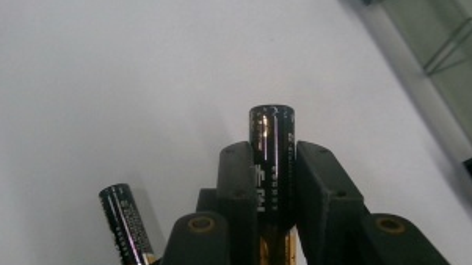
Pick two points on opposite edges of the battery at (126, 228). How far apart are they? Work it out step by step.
Actual span ≈ 1.2 cm
Edge pixels: (113, 233), (141, 223)
Span in the image = sqrt((141 - 113)^2 + (233 - 223)^2) = 30 px
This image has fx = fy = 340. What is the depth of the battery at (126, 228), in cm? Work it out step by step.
Depth = focal length * actual span / span in the image = 340 * 1.2 / 30 = 13.6 cm
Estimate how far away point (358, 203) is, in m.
0.069
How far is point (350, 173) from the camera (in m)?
0.159
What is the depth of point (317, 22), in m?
0.180
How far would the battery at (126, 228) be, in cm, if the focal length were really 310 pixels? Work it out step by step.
Depth = focal length * actual span / span in the image = 310 * 1.2 / 30 = 12.4 cm
